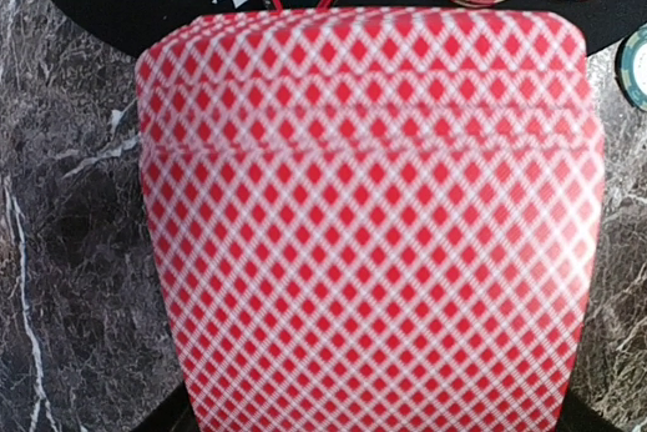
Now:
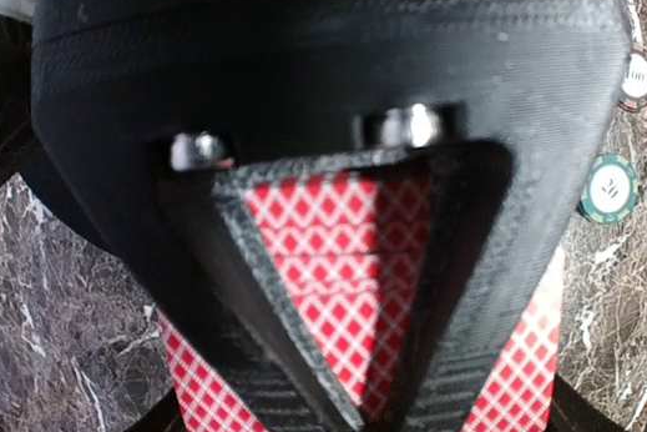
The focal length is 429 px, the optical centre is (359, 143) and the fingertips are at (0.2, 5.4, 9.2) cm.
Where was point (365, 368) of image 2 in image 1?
out of view
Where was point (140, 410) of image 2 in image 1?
[71, 259]
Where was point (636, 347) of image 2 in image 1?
out of view
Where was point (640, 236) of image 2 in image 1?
out of view
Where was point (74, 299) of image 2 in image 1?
[28, 95]
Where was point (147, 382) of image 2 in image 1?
[89, 221]
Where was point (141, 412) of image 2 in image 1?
[72, 263]
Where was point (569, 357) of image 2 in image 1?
[632, 297]
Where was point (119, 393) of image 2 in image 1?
[50, 233]
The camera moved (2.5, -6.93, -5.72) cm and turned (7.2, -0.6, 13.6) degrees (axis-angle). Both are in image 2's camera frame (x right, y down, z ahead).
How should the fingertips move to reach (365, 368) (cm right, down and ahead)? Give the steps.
Same point in image 1: out of view, so can't triangulate
Estimated depth ~ 5.5 cm
Right of the camera ~ 0.1 cm
Down from the camera ~ 3.2 cm
From the fingertips = (right, down, depth) - fingertips = (0.1, 3.2, 5.5) - (0.2, 5.4, 9.2) = (-0.1, -2.2, -3.7) cm
Would closing now pinch that exact spot? no
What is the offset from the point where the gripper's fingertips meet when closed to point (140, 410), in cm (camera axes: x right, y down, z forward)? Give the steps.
Same point in image 1: (71, 259)
Lens distortion: too large to triangulate
Estimated depth ~ 23.6 cm
Right of the camera ~ -15.6 cm
Down from the camera ~ 18.9 cm
From the fingertips = (right, down, depth) - fingertips = (-15.6, 18.9, 23.6) - (0.2, 5.4, 9.2) = (-15.8, 13.5, 14.4) cm
Would closing now pinch that exact spot? no
